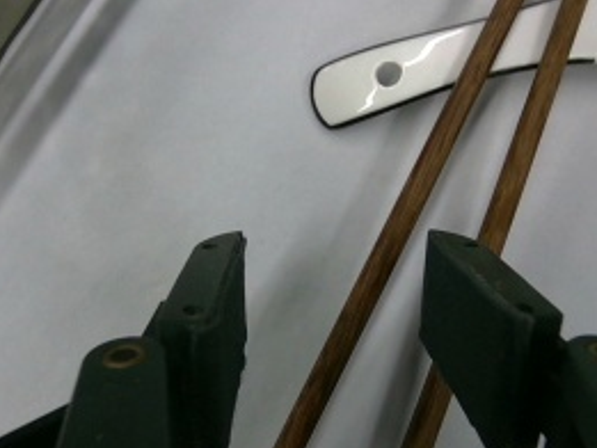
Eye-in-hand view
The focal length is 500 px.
Question: Estimate the distance that separates the white spoon at pixel (x=428, y=69) and the wooden chopsticks at pixel (x=449, y=142). Give it in inches. Digits only.
Answer: 0.8

Question: How far back from the lens is the point at (x=195, y=440) (inches)? Digits only.
Answer: 2.8

Question: Tell me the distance between the camera and the wooden chopsticks at pixel (x=449, y=142). Give it in inches. Digits only.
Answer: 5.1

Question: How far does the point at (x=184, y=42) lie from the point of view of this shot (inches)? Digits only.
Answer: 5.4

Question: Tell me how far into the scene the white spoon at pixel (x=428, y=69) sits, measured from the camera. Give it in inches. Digits only.
Answer: 4.8

Question: Straight-line distance, the point at (x=184, y=42) to the point at (x=5, y=332) (inches)? Digits only.
Answer: 3.7

Question: From the camera, how far is the point at (x=81, y=168) (inches)? Digits only.
Answer: 5.4

Question: Depth reading at the point at (x=21, y=348) (inches)? Digits only.
Answer: 5.2

